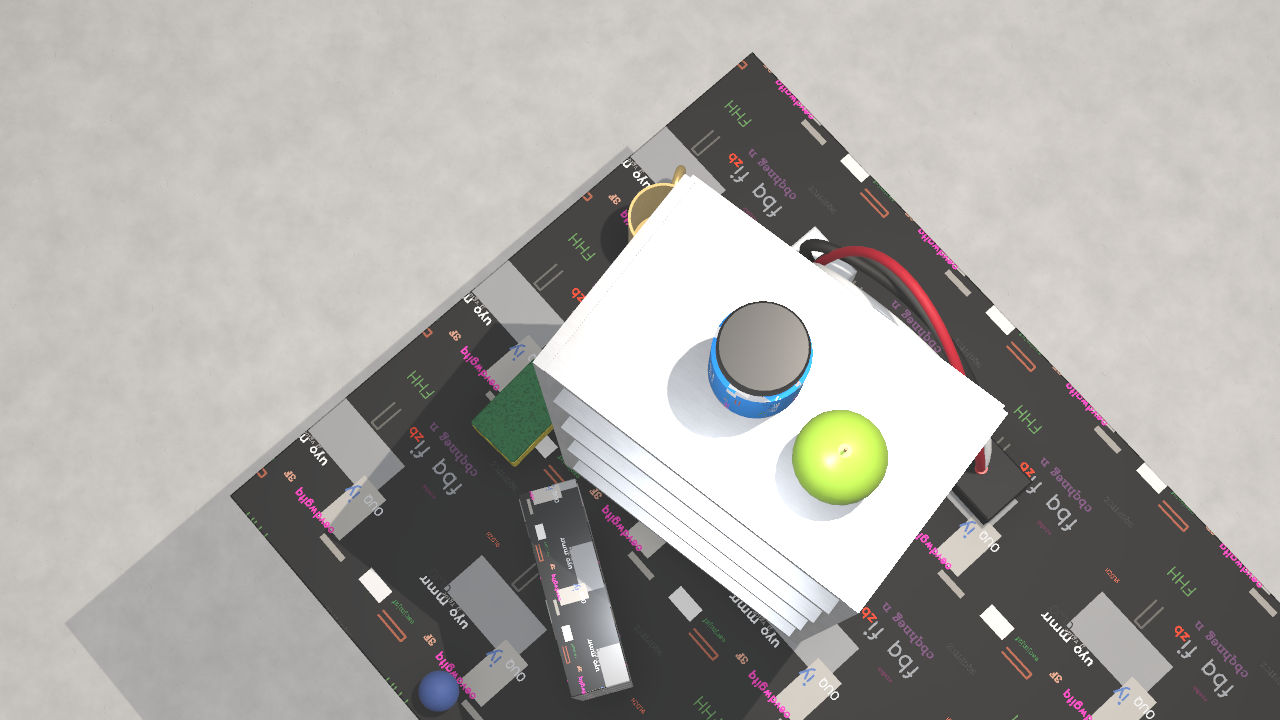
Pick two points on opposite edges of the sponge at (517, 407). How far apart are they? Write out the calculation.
Actual size ≈ 6.9 cm
Opposite edges: (501, 391), (546, 435)
Apparent size = √((546 - 501)² + (435 - 391)²) = 63 px
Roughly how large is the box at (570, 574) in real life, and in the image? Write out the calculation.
Actual size ≈ 19.6 cm
Opposite edges: (547, 486), (602, 694)
Apparent size = √((602 - 547)² + (694 - 486)²) = 215 px
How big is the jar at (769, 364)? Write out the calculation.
Actual size ≈ 7.3 cm
Opposite edges: (713, 338), (804, 380)
Apparent size = √((804 - 713)² + (380 - 338)²) = 100 px
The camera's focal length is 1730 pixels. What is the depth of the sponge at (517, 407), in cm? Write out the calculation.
Distance from the camera = focal length × actual size / apparent size = 1730 × 6.9 / 63 = 189.5 cm
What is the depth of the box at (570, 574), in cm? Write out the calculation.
Distance from the camera = focal length × actual size / apparent size = 1730 × 19.6 / 215 = 157.7 cm
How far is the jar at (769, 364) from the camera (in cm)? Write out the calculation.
Distance from the camera = focal length × actual size / apparent size = 1730 × 7.3 / 100 = 126.3 cm
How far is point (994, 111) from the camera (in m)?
2.867
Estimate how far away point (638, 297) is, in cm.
136.7
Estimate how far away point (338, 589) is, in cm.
187.1
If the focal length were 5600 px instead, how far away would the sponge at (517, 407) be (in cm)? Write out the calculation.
Distance from the camera = focal length × actual size / apparent size = 5600 × 6.9 / 63 = 613.3 cm
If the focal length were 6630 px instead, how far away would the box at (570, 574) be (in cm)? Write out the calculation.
Distance from the camera = focal length × actual size / apparent size = 6630 × 19.6 / 215 = 604.4 cm
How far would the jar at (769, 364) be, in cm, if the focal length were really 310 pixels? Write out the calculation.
Distance from the camera = focal length × actual size / apparent size = 310 × 7.3 / 100 = 22.6 cm
